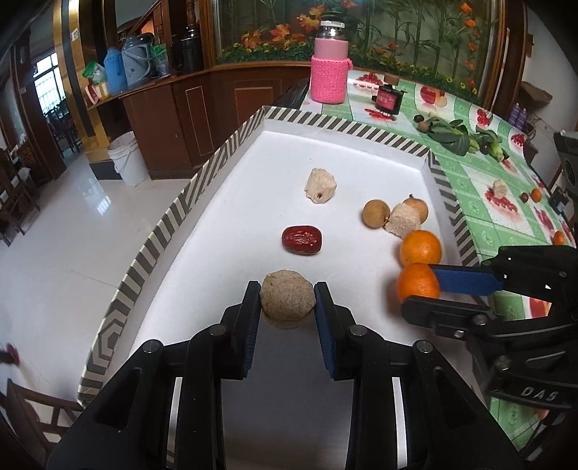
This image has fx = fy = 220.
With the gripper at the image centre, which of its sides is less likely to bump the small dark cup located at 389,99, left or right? left
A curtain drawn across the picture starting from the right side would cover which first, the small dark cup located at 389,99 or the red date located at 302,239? the small dark cup
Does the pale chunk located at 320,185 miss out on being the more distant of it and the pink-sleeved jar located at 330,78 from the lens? yes
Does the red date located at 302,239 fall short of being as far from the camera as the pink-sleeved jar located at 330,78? yes
